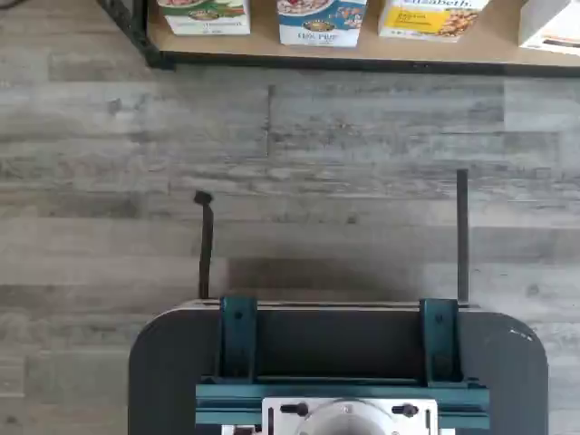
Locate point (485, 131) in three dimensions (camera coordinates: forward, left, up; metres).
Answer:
(0.981, -0.335, 0.171)

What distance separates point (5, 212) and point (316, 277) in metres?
0.577

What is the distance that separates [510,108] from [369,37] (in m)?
0.289

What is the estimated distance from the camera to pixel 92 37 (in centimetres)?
100.0

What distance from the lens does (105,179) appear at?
99.7 cm

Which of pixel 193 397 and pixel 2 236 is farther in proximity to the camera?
pixel 2 236

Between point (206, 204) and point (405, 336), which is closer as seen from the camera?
point (405, 336)

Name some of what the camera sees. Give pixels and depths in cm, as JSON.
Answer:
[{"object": "bottom shelf", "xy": [363, 62], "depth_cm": 92.9}]

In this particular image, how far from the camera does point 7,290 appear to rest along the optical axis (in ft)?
3.277

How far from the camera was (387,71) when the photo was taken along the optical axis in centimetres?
97.6

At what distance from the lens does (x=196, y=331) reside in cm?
65.7

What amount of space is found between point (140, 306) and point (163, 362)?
358 millimetres

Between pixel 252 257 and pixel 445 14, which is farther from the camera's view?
pixel 252 257

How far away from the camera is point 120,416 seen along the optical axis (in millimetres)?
993

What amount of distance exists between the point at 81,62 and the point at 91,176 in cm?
20.8

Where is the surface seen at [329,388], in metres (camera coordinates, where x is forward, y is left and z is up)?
(0.588, -0.034, -0.172)

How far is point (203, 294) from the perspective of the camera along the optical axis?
99.1 centimetres

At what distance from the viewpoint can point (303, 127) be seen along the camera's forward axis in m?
0.988
